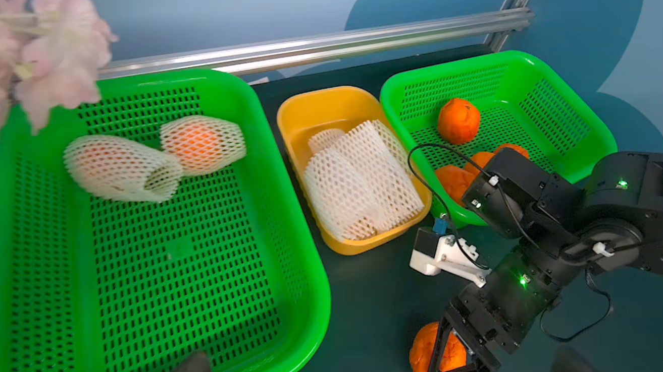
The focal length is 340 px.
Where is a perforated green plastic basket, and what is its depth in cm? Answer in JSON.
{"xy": [537, 116], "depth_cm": 64.4}
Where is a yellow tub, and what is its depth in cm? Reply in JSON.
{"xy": [342, 107], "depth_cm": 55.2}
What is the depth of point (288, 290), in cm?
40.1
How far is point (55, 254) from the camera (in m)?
0.349
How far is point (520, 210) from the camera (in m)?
0.301
